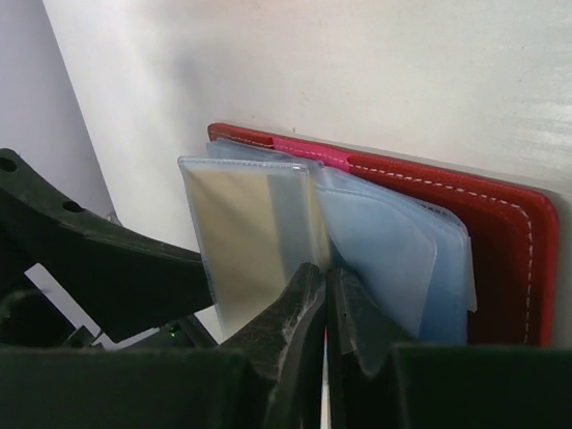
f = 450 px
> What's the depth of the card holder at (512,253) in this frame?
Roughly 8.7 cm from the viewpoint.
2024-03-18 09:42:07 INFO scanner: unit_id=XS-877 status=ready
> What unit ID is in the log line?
XS-877
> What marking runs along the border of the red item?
A line of pale stitching
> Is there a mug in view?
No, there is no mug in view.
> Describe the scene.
A red stitched holder with clear plastic sleeves lies open on a pale surface. Dark gripper parts reach in from the left and bottom, close to the sleeves.
